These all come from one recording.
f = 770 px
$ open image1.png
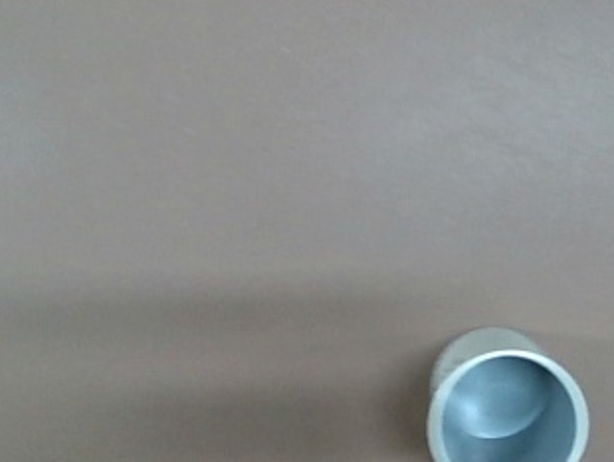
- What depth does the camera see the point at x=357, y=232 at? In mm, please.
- approximately 497 mm
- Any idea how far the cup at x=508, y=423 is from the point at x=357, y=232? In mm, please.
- approximately 158 mm
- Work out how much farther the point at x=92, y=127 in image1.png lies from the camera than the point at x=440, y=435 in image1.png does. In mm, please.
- approximately 89 mm
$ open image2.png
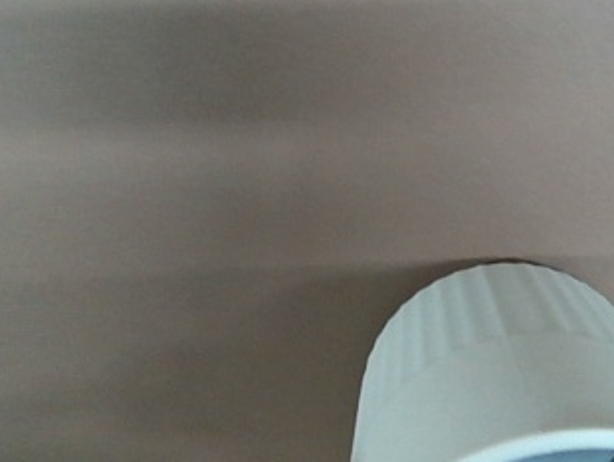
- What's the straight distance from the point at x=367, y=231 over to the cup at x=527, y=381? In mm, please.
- approximately 81 mm
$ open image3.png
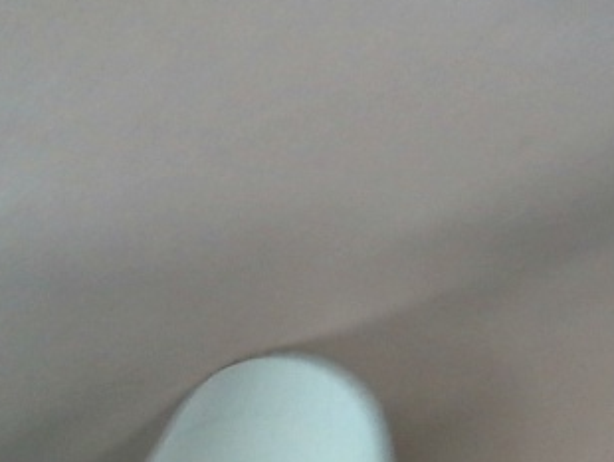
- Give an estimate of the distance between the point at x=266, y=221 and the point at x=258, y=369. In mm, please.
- approximately 50 mm
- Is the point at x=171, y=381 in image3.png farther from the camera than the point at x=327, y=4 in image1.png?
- no
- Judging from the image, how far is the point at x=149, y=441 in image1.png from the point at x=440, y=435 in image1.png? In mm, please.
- approximately 208 mm
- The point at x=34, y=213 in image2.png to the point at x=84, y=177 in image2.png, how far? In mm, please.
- approximately 18 mm
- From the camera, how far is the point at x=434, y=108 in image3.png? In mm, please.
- approximately 256 mm
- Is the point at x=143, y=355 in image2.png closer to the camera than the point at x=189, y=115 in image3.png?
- yes
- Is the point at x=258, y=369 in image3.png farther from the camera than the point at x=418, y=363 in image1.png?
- no
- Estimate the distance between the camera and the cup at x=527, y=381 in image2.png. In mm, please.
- approximately 128 mm
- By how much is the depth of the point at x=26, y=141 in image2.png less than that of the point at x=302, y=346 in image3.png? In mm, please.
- 68 mm
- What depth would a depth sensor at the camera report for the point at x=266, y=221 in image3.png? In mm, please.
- approximately 266 mm
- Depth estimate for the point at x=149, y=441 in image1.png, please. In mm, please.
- approximately 529 mm
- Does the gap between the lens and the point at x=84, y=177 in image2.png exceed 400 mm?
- no
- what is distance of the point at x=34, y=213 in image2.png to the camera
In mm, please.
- approximately 214 mm
